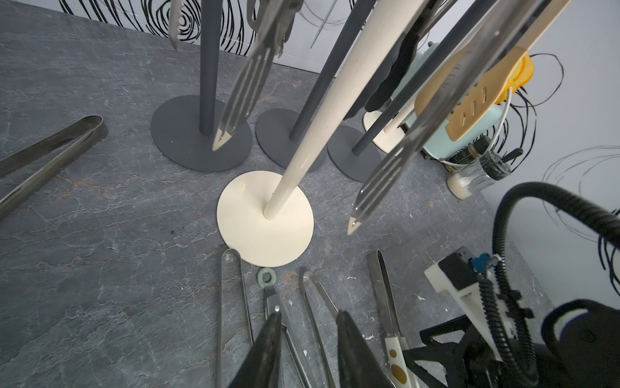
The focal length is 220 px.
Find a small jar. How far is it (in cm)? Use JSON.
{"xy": [487, 170], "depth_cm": 48.3}
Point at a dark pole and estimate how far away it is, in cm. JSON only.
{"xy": [325, 73], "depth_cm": 29.8}
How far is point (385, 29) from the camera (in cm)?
11.8
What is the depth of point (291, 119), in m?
0.425
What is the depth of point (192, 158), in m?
0.302
